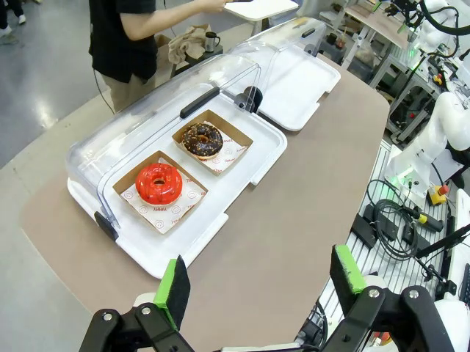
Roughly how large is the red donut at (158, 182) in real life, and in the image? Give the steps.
Physical size ≈ 8.7 cm
Edges: (140, 194), (179, 174)
Apparent size = √((179 - 140)² + (194 - 174)²) = 44 px
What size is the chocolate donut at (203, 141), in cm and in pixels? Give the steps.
Physical size ≈ 9.3 cm
Edges: (188, 127), (218, 153)
Apparent size = √((218 - 188)² + (153 - 127)²) = 40 px
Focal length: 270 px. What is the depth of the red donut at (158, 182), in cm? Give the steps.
Depth = focal length · physical size / apparent size = 270 · 8.7 / 44 = 53.4 cm
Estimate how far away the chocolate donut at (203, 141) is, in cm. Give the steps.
Depth = focal length · physical size / apparent size = 270 · 9.3 / 40 = 62.8 cm
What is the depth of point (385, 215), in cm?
81.8
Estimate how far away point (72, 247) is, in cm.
42.9
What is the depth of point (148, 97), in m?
0.42
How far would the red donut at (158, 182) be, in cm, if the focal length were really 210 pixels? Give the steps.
Depth = focal length · physical size / apparent size = 210 · 8.7 / 44 = 41.5 cm
